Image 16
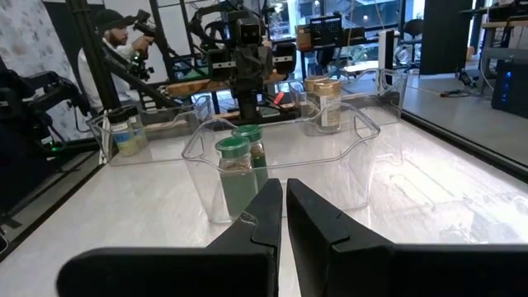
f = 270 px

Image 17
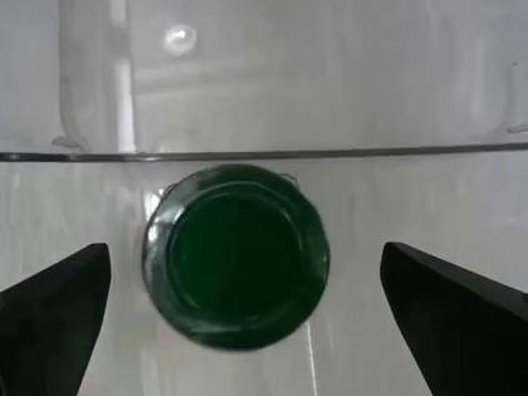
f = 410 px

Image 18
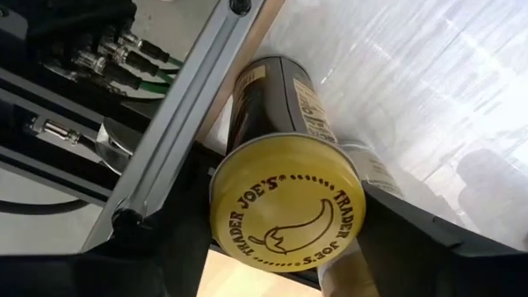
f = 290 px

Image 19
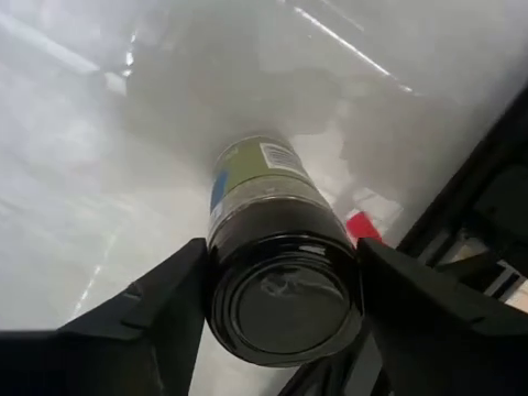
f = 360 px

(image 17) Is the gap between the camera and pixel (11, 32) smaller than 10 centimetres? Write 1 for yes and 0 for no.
0
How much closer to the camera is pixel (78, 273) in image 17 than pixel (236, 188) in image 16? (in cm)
25.9 centimetres
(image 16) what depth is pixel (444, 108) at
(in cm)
~288.8 centimetres
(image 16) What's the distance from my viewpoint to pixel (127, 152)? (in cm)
~66.0 centimetres
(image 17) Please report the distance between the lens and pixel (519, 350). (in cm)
~7.1 centimetres
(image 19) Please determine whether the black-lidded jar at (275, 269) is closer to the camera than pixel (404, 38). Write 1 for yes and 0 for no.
1
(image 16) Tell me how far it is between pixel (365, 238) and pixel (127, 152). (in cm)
~69.7 centimetres
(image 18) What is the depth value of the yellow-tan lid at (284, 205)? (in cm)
~8.5 centimetres
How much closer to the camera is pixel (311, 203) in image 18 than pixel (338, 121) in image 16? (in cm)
52.1 centimetres
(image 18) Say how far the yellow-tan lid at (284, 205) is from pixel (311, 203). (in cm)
~0.8 centimetres
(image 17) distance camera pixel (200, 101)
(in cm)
~20.1 centimetres
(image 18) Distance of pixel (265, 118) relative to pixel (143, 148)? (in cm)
~5.6 centimetres
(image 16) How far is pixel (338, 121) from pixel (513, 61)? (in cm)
~296.6 centimetres
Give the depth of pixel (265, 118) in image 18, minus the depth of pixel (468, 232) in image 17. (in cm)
-10.6 centimetres
